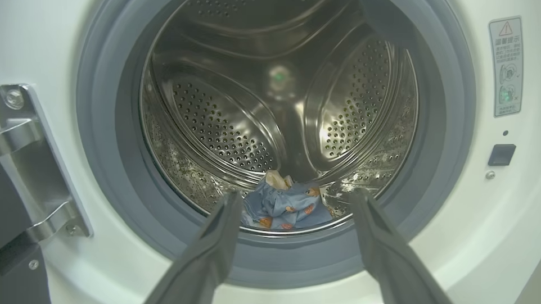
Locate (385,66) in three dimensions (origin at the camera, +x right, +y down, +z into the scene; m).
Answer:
(0.226, -0.170, 0.517)

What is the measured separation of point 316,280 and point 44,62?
0.30m

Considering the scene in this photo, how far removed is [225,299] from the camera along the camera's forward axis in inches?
12.38

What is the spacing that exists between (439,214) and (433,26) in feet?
0.61

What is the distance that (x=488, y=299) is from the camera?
0.29 meters

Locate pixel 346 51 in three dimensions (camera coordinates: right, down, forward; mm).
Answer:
(139, -186, 492)

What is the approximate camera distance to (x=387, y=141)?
0.54 metres

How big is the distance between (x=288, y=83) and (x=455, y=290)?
40.6cm

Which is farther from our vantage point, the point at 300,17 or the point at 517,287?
the point at 300,17

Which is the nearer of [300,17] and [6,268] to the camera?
[6,268]

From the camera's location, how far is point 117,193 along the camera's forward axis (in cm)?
24.7

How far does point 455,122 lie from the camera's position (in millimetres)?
216

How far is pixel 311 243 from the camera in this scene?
34.4 centimetres

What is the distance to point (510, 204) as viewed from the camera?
0.805 feet

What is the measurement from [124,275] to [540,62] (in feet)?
1.39

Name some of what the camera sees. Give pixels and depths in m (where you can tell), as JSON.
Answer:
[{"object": "drum", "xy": [226, 121]}, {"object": "gasket", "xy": [108, 137], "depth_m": 0.224}, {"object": "hinge", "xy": [29, 155], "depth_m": 0.218}]

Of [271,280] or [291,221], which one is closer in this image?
[271,280]

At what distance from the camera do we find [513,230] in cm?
24.9
